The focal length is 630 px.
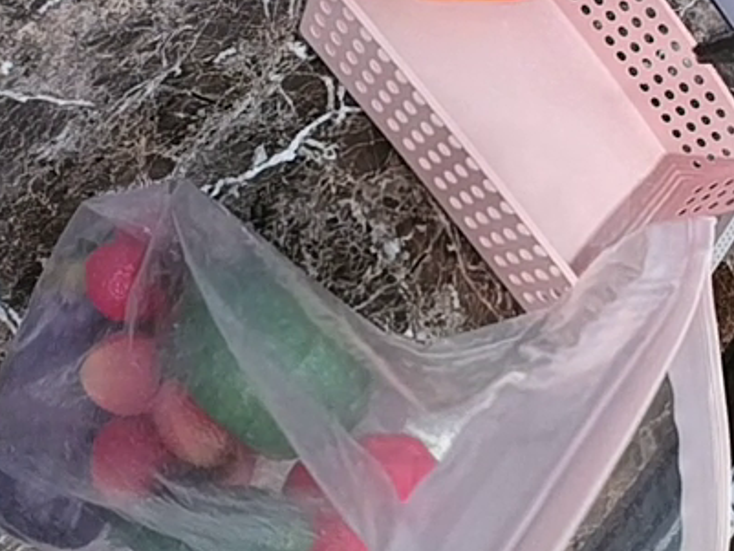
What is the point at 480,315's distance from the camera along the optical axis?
0.391 m

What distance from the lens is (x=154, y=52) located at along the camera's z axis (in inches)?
13.69

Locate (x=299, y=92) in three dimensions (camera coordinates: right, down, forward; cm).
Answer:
(-4.2, -11.1, 37.2)

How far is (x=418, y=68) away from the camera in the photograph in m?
0.394

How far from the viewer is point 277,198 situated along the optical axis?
361 mm

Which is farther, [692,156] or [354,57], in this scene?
[692,156]

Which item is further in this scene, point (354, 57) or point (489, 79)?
point (489, 79)

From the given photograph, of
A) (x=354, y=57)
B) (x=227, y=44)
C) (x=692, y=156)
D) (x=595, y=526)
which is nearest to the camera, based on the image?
(x=354, y=57)

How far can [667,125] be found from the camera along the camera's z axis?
1.421 feet

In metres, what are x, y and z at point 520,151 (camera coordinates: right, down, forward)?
(0.104, -0.084, 0.410)

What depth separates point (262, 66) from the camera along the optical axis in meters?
0.367

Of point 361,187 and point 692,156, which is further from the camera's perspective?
point 692,156

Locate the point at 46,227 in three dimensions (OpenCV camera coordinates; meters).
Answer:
(-0.179, -0.024, 0.320)

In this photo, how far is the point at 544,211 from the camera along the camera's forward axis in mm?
411

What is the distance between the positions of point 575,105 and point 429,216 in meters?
0.149

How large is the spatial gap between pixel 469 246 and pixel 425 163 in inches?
2.58

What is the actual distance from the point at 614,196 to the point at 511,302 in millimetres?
120

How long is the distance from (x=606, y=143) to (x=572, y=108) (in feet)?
0.124

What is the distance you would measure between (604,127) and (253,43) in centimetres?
26.1

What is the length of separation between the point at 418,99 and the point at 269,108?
102mm

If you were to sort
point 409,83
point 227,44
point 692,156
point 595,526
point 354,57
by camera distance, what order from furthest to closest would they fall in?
point 692,156 → point 595,526 → point 227,44 → point 354,57 → point 409,83

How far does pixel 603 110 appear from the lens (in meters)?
0.437

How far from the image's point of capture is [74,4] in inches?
13.18
